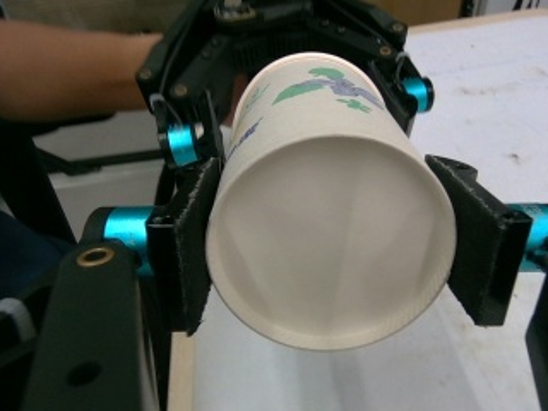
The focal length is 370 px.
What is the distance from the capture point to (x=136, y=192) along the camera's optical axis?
54.22 inches

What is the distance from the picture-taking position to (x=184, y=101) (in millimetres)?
151

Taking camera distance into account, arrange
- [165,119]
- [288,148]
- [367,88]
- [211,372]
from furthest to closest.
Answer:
[211,372], [165,119], [367,88], [288,148]

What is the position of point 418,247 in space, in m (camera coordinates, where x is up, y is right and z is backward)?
(-0.009, 0.033, -0.082)

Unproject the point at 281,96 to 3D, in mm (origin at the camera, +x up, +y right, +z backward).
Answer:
(28, 2, -97)

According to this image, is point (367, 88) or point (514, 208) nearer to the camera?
point (514, 208)

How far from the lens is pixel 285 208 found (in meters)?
0.079

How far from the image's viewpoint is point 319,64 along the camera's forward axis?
0.117 m

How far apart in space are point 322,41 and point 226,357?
166mm

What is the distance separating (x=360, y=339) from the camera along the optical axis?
0.089 m

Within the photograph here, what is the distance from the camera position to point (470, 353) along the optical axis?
0.599ft

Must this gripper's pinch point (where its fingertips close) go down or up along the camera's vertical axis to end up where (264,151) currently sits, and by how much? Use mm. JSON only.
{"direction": "up", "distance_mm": 17}

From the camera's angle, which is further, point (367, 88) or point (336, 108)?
point (367, 88)

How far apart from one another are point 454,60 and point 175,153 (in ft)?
1.369

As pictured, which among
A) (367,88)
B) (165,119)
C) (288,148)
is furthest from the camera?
(165,119)

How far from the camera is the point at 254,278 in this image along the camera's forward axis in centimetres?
8.6

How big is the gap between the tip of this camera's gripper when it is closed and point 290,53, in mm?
105

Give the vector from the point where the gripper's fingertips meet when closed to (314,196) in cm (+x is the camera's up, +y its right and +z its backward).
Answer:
(0.8, -0.6, 3.4)

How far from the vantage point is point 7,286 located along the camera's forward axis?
28.7 centimetres

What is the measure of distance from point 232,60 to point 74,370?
155 mm

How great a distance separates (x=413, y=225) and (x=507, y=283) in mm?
22

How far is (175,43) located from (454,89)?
1.065 ft

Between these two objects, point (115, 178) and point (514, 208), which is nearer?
point (514, 208)

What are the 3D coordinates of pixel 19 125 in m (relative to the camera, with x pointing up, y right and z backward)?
(0.073, -0.233, -0.352)

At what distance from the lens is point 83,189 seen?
142.9 cm

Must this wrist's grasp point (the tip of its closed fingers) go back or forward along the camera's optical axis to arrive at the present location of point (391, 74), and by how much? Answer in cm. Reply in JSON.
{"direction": "forward", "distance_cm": 4.5}

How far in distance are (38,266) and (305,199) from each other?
307mm
